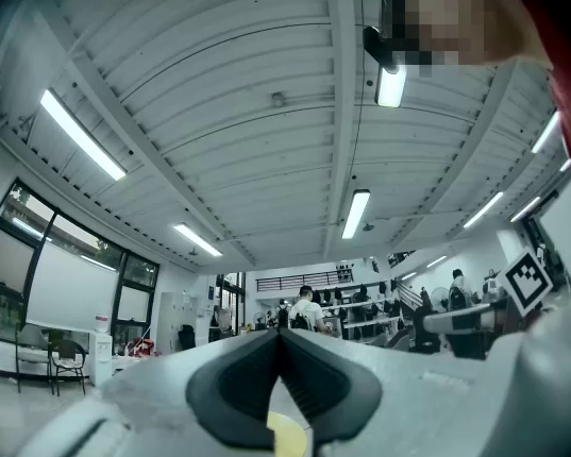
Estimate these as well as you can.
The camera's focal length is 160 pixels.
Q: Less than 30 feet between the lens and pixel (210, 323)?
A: yes
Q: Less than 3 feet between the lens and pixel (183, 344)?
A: no
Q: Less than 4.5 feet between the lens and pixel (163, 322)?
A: no
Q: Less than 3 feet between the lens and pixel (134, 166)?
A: no
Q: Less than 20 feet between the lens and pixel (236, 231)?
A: yes
